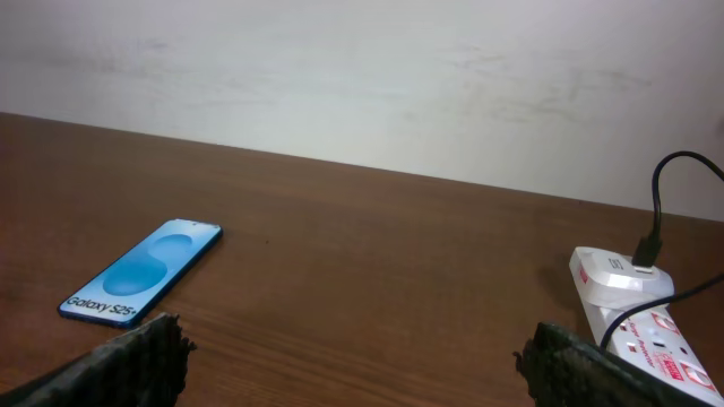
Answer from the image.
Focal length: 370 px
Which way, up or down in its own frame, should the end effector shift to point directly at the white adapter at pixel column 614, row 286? down
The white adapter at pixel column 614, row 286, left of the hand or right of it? right
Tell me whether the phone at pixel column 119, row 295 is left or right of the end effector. left
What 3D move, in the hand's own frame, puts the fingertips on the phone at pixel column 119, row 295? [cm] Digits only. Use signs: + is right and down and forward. (-21.9, 14.3, 19.3)
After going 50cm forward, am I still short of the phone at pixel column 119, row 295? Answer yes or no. No.
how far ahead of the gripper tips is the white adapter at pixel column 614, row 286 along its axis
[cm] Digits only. 18.6
